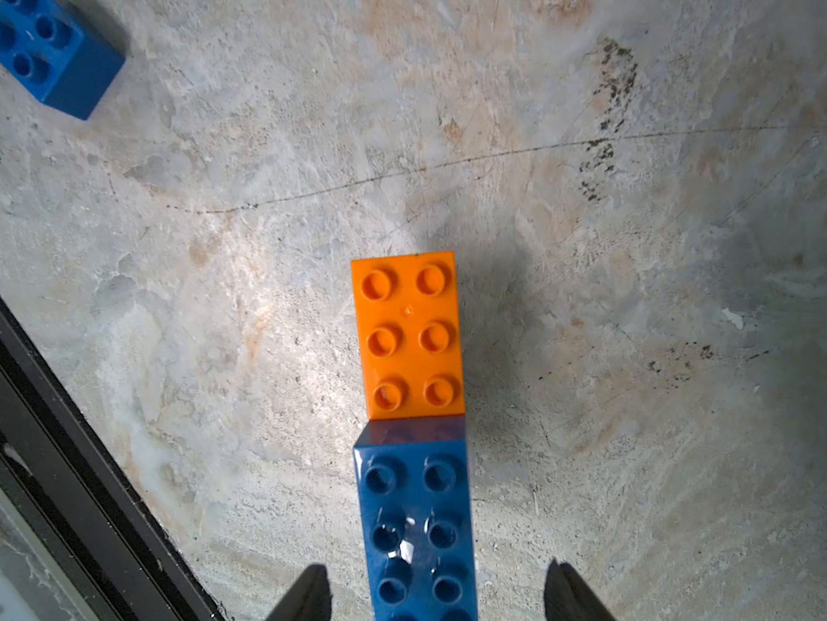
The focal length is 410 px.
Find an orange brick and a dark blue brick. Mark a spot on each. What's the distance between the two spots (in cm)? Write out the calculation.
Orange brick: pixel (408, 286), depth ≈ 12.2 cm
Dark blue brick: pixel (412, 466), depth ≈ 11.1 cm
Offset across the image ≈ 4.8 cm
Depth offset = 12.2 - 11.1 = 1.1 cm
Straight-line distance = √(offset across the image² + depth offset²) = √(4.8² + 1.1²) = 4.9 cm
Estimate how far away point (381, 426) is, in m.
0.123
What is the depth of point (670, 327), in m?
0.177
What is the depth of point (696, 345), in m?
0.178
